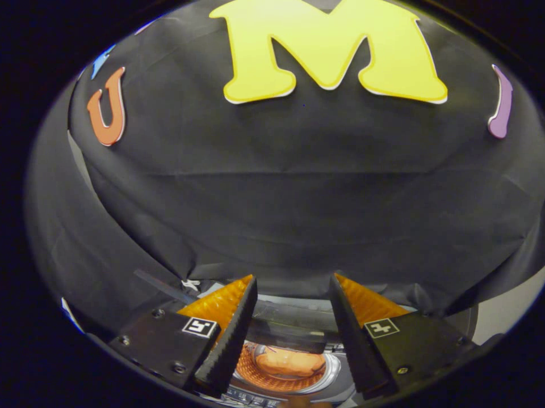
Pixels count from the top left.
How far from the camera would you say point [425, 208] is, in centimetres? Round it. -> 34 cm.
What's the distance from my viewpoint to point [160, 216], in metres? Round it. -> 0.64 m.
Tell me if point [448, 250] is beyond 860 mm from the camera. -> No.
